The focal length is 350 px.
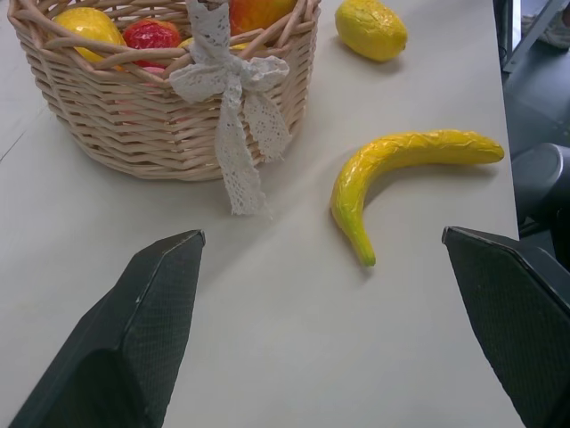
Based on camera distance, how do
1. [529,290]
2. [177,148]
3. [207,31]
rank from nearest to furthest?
1. [529,290]
2. [207,31]
3. [177,148]

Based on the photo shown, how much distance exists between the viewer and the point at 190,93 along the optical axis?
179 millimetres

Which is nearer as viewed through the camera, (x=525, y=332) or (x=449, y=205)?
(x=525, y=332)

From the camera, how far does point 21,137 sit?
0.28 meters

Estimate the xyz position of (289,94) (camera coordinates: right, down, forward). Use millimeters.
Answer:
(3, -78, 227)

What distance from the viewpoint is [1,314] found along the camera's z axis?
20.9 centimetres

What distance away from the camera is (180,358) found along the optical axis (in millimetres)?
79

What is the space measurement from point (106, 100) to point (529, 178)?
17.79 inches

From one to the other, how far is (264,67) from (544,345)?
6.38 inches

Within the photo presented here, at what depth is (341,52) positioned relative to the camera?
36.0 cm

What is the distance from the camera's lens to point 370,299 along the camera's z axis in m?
0.22

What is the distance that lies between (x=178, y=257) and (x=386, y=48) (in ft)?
1.09

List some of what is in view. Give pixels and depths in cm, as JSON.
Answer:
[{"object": "banana", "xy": [378, 155], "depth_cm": 25.2}]

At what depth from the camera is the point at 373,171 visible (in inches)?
9.82

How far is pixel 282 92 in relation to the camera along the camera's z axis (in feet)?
0.71

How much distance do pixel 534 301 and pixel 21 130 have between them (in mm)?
357

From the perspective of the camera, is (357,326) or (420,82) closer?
(357,326)

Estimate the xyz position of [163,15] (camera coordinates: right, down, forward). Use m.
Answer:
(-0.106, -0.174, 0.303)
